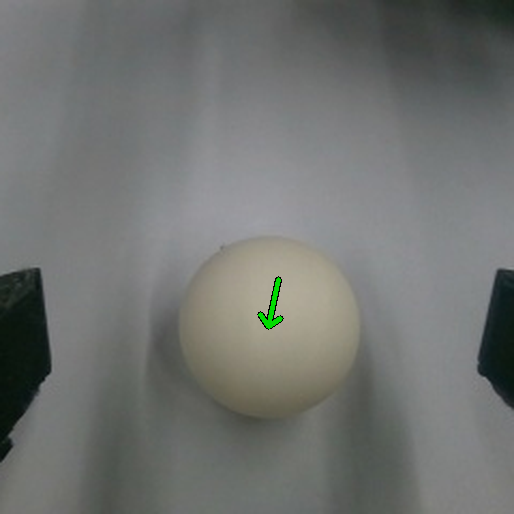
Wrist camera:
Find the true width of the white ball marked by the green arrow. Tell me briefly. Around 0.038 m, I'd say.
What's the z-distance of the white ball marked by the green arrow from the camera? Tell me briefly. 0.091 m from the camera.
